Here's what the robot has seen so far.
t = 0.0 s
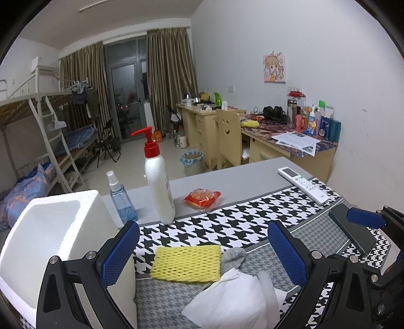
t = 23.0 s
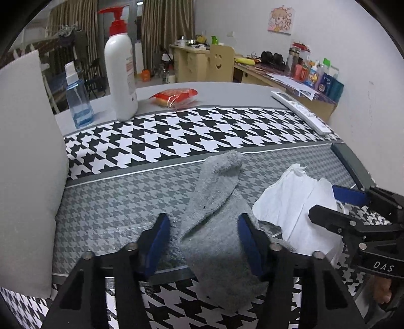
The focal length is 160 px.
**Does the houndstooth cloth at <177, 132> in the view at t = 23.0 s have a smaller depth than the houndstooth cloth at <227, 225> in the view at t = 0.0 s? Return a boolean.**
true

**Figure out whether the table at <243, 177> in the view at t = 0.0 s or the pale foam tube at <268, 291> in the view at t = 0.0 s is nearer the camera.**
the pale foam tube

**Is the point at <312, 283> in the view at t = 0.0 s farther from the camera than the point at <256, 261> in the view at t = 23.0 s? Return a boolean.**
false

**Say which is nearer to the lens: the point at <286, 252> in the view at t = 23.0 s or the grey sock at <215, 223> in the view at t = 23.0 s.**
the point at <286, 252> in the view at t = 23.0 s

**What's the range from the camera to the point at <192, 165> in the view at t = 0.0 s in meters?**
1.72 metres

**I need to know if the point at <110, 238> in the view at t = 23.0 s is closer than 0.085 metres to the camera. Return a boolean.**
false

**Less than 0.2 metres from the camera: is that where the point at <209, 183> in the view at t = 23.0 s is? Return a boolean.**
true

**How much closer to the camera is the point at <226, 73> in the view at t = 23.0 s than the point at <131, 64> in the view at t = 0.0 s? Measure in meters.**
1.86 metres

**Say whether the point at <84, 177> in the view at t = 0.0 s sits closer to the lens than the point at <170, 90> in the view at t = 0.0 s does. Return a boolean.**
true

